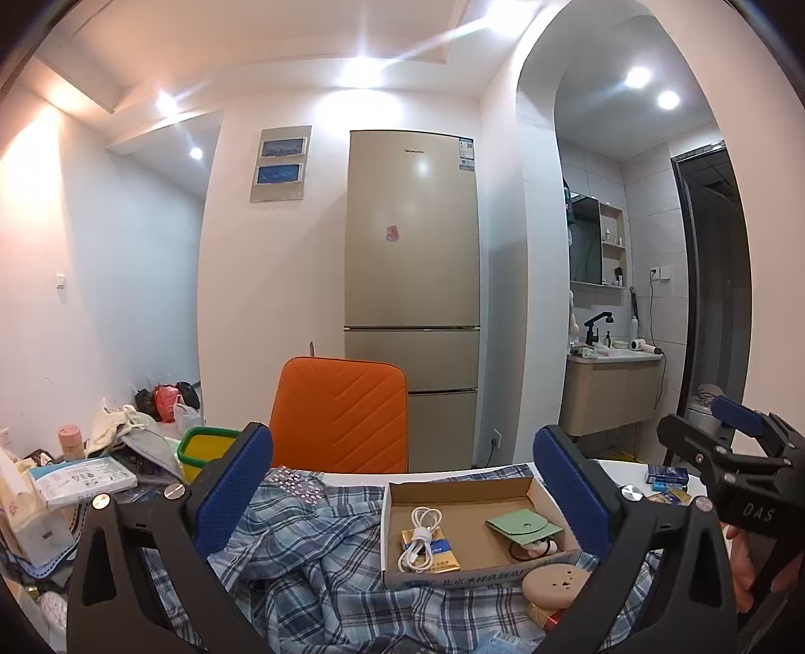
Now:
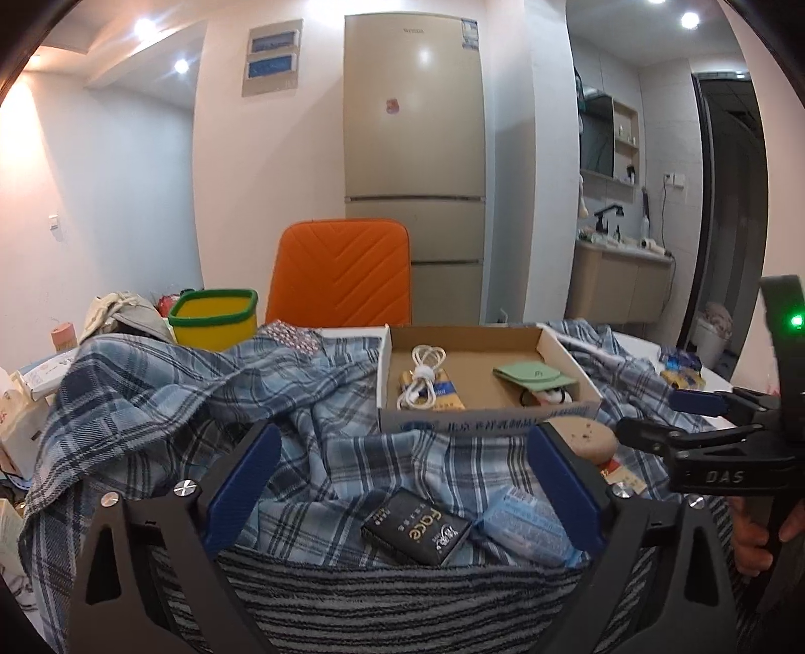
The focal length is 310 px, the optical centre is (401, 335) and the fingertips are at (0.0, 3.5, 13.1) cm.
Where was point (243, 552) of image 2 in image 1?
out of view
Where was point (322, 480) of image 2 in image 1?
[335, 627]
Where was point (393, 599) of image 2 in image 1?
out of view
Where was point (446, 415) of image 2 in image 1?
[442, 575]
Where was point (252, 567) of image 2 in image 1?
out of view
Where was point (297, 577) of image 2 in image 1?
out of view
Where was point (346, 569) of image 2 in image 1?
out of view
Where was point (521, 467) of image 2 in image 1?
[508, 610]
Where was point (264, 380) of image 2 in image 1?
[277, 536]
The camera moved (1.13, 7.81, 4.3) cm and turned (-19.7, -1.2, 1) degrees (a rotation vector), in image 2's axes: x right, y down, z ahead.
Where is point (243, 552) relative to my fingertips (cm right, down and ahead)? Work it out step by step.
Match in image 1: out of view, so can't triangulate
Estimated depth ~ 14.1 cm
Right of the camera ~ -9.9 cm
Down from the camera ~ 13.7 cm
Offset = (right, down, depth) - fingertips = (-9.9, 13.7, 14.1) - (0.0, 3.5, 13.1) = (-9.9, 10.2, 1.0) cm
Would closing now pinch that exact spot? no
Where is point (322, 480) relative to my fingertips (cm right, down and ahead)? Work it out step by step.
Match in image 1: (335, 627)
Lens distortion: too large to triangulate
Estimated depth ~ 22.6 cm
Right of the camera ~ -6.3 cm
Down from the camera ~ 11.7 cm
Offset = (right, down, depth) - fingertips = (-6.3, 11.7, 22.6) - (0.0, 3.5, 13.1) = (-6.3, 8.2, 9.5) cm
Would closing now pinch that exact spot? no
